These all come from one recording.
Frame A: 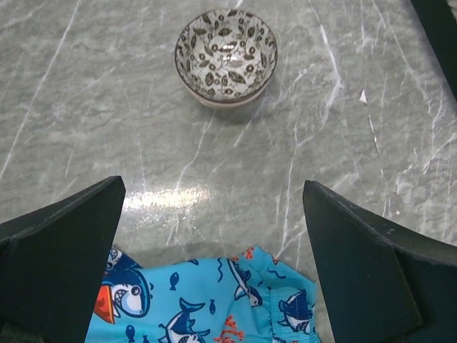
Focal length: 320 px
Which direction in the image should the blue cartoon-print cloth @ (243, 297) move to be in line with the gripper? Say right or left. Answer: Left
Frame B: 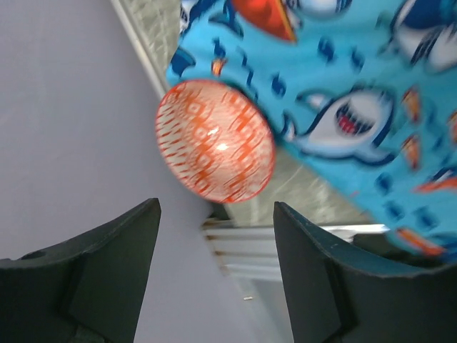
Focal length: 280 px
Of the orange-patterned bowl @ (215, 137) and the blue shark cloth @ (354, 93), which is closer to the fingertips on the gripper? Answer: The blue shark cloth
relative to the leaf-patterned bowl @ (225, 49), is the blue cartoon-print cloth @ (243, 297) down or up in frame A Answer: Down
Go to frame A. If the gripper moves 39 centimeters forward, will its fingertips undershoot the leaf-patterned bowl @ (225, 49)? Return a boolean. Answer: False
